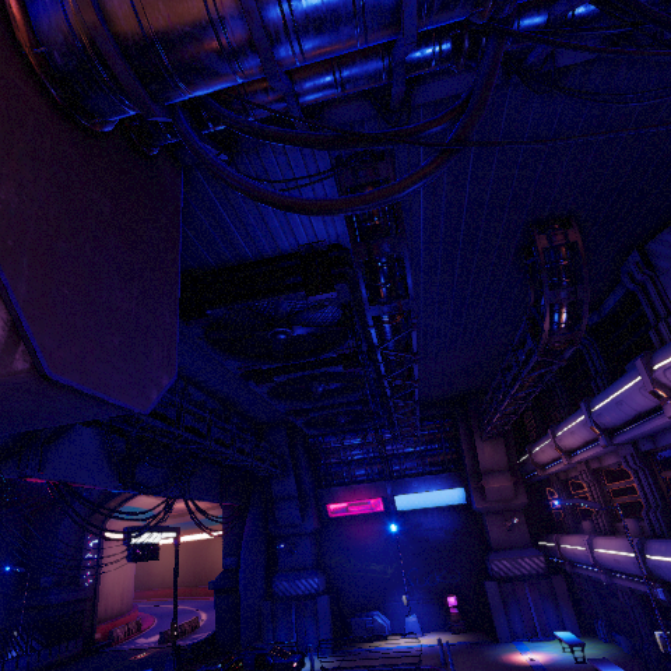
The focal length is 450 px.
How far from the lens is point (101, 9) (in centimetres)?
430

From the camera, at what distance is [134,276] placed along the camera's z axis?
19.3ft

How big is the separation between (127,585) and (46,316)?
49.1m

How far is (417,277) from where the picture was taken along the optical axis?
13946 mm

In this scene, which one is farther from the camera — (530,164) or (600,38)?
(530,164)

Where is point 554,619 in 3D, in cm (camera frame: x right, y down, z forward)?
(1119, 1465, 2413)

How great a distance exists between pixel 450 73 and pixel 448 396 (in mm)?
22092

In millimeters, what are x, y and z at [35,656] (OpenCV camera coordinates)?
(-19234, 20487, 27856)

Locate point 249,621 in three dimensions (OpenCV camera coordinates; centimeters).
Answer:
(-510, 1664, 2614)

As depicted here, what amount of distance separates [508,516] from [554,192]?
852 inches

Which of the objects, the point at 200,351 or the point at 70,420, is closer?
the point at 70,420

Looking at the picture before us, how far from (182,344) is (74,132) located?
38.5 ft

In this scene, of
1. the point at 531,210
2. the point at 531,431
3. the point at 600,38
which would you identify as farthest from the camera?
the point at 531,431

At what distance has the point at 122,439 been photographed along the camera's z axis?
1819 centimetres

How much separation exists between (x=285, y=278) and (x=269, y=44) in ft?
23.1

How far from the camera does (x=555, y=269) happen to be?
12.0 metres

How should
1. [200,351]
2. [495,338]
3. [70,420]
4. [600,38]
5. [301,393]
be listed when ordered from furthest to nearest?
[301,393], [495,338], [200,351], [600,38], [70,420]

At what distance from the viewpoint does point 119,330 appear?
5.31 m

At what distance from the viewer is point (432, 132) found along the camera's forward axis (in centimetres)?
508

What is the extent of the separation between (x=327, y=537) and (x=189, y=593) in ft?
157

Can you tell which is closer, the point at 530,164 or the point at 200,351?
the point at 530,164

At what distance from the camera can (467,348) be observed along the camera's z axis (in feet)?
66.6

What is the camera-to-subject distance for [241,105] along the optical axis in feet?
20.5
